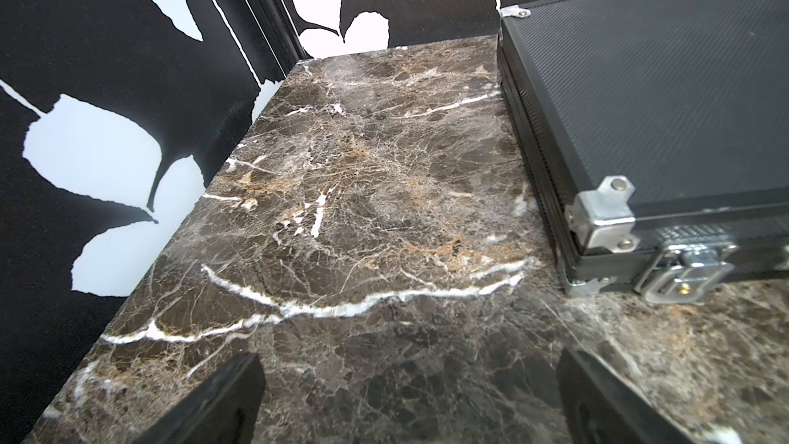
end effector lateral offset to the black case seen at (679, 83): right: 14.1 centimetres
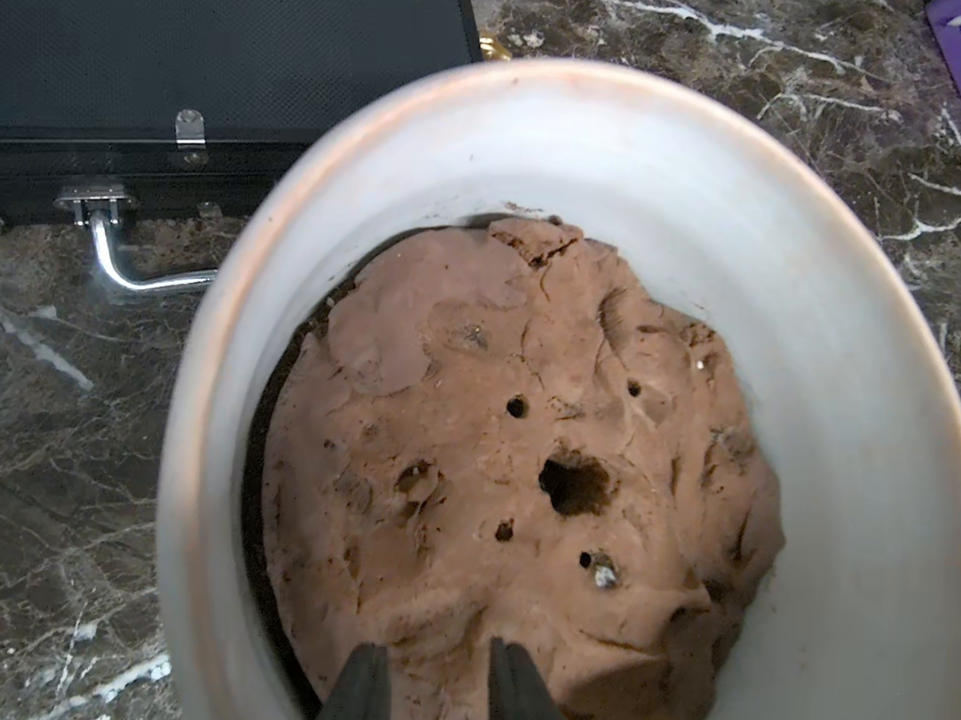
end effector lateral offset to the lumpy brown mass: right: 2.5 centimetres
